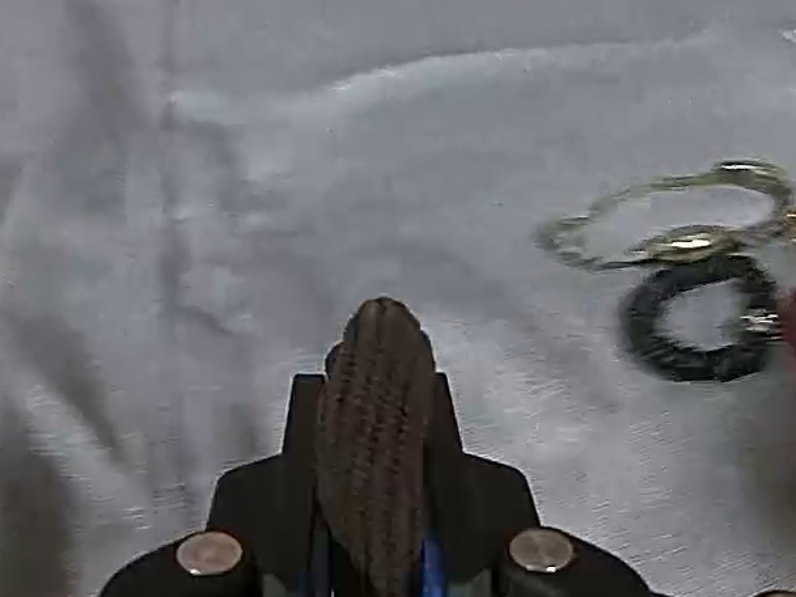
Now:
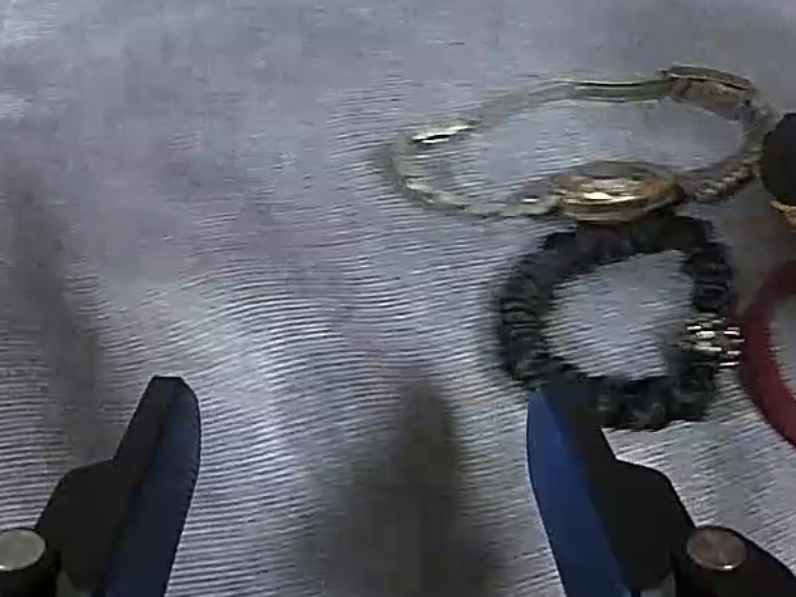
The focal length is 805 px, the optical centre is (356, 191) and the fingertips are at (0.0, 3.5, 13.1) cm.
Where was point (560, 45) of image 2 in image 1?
[647, 154]
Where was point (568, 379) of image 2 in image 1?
[674, 352]
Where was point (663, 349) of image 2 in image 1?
[732, 333]
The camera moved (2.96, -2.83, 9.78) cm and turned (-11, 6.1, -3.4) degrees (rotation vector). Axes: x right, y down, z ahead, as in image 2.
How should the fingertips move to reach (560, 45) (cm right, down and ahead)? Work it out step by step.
Match in image 1: (647, 154)
Lens distortion: too large to triangulate
Estimated depth ~ 21.4 cm
Right of the camera ~ 5.6 cm
Down from the camera ~ -4.0 cm
From the fingertips = (right, down, depth) - fingertips = (5.6, -4.0, 21.4) - (0.0, 3.5, 13.1) = (5.6, -7.5, 8.3) cm
Is that point where the fingertips would close? no
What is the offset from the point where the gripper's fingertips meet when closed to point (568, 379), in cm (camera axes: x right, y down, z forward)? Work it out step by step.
Match in image 1: (674, 352)
Lens distortion: significant, but it mostly cancels in the depth
Corrected for the turn = (674, 352) rotated by (11, -6.1, 3.4) degrees = (568, 208)
Parallax in y = 208 - 379 = -171 px
Pixels from centre = 208 - 191 = 17 px
Depth = (focal length * move down - pixels from centre * move ahead) / parallax = (805 * (-2.83) - 17 * 9.78) / (-171) = (-2278.15 - 166.26) / (-171) = -2444.41 / (-171) = 14.3 cm
Right of the camera ~ 3.9 cm
Down from the camera ~ 3.5 cm
From the fingertips = (right, down, depth) - fingertips = (3.9, 3.5, 14.3) - (0.0, 3.5, 13.1) = (3.9, 0.0, 1.2) cm
Is that point where the fingertips would close? maybe
